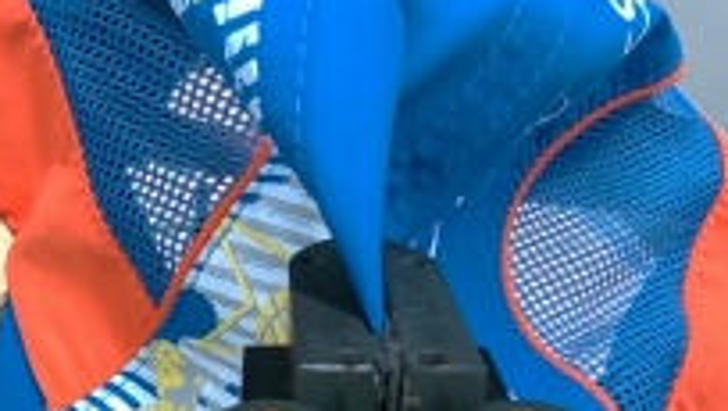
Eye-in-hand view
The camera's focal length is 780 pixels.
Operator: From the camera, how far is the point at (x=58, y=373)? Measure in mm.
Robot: 134 mm or so.
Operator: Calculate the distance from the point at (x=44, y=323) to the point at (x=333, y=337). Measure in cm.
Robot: approx 7.5 cm
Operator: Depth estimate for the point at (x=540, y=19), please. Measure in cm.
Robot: About 12.2 cm.
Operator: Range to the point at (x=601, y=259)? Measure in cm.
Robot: About 14.0 cm from the camera.
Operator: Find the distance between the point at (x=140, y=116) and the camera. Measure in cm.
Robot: The point at (x=140, y=116) sits about 13.6 cm away.
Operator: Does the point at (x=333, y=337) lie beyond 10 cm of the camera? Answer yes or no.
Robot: no
